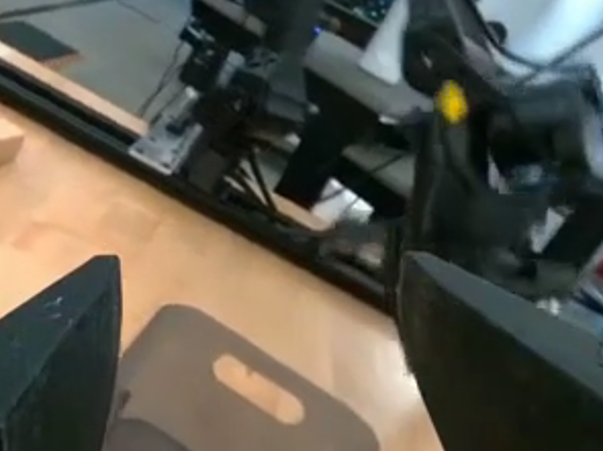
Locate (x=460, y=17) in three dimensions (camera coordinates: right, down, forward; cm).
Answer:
(12.6, -16.9, 55.0)

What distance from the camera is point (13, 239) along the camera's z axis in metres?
0.470

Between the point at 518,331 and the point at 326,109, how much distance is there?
37.55 inches

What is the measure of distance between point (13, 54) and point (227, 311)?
18.47 inches

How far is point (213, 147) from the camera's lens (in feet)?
2.279

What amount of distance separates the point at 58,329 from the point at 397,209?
91.4 centimetres

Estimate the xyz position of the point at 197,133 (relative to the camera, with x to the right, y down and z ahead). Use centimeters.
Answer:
(-11.6, -10.1, 71.8)

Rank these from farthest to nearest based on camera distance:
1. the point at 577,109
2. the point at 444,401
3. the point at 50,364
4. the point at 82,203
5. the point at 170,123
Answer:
the point at 170,123 > the point at 82,203 > the point at 577,109 > the point at 444,401 > the point at 50,364

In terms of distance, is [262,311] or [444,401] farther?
[262,311]

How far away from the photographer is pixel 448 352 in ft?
0.309

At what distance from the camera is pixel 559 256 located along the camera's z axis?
0.720 m

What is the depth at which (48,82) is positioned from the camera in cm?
73.9

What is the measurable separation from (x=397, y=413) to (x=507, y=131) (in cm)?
24.6

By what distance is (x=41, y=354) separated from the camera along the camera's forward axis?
0.068 meters

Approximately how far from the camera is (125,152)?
67.3 cm

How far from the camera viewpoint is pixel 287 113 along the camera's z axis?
0.673m

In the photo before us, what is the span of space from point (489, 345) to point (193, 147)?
2.126 feet

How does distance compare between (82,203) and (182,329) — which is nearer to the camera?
(182,329)

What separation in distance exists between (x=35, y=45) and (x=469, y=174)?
3200 mm

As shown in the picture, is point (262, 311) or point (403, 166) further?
point (403, 166)

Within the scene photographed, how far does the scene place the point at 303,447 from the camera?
388mm

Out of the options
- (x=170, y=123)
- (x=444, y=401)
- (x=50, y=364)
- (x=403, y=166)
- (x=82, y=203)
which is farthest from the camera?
(x=403, y=166)

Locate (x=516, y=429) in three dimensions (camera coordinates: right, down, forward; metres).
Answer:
(0.023, 0.023, 0.080)
